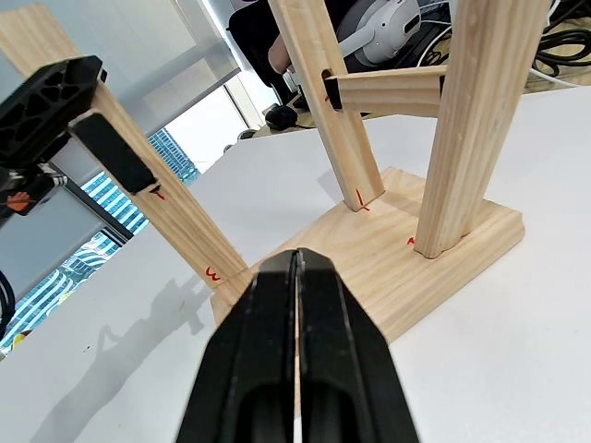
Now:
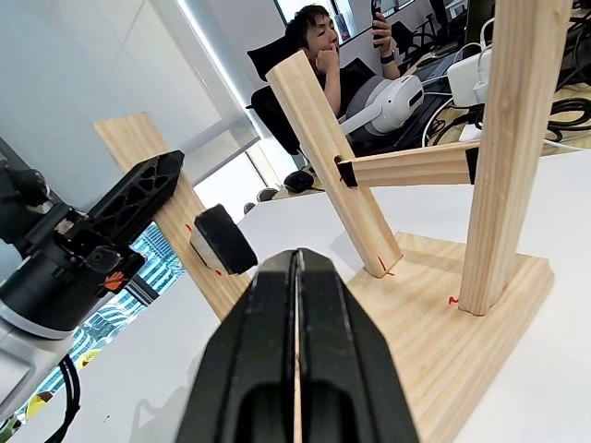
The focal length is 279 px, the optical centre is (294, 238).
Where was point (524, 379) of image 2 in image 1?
[490, 307]
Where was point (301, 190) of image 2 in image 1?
[284, 127]
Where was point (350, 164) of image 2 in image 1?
[336, 81]
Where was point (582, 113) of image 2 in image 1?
[582, 47]
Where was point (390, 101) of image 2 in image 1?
[384, 25]
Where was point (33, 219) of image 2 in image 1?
out of view
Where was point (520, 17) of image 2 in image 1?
out of view
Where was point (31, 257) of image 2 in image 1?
out of view
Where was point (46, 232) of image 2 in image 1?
out of view
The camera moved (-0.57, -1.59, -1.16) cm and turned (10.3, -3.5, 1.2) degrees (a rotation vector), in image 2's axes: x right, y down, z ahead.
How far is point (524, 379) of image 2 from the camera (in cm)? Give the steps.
Match in image 1: (490, 307)
Lens distortion: small
Corrected for the turn = (490, 307) rotated by (-10.3, 3.5, -1.2) degrees = (533, 363)
Shift in y = 363 - 379 = -16 px
Pixels from centre = 363 - 238 = 125 px
Depth = (focal length * move down - pixels from centre * move ahead) / shift = (279 * (-1.59) - 125 * (-1.16)) / (-16) = (-443.61 - (-145)) / (-16) = -298.61 / (-16) = 18.7 cm
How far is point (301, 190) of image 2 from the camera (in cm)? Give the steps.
Match in image 1: (284, 127)
Lens distortion: small
Corrected for the turn = (284, 127) rotated by (-10.3, 3.5, -1.2) degrees = (299, 182)
Shift in y = 182 - 190 = -8 px, too small to triangulate
Depth by eye ~ 69.8 cm
